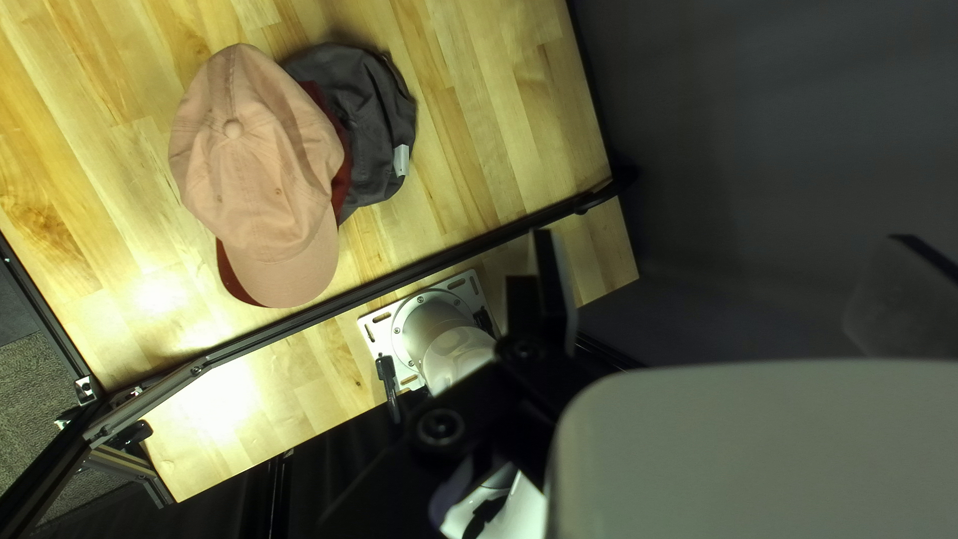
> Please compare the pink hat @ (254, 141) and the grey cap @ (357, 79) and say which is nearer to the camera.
The pink hat is in front.
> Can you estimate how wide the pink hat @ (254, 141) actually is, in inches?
Just about 6.5 inches.
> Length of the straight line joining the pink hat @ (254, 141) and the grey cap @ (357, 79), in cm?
~15.6 centimeters
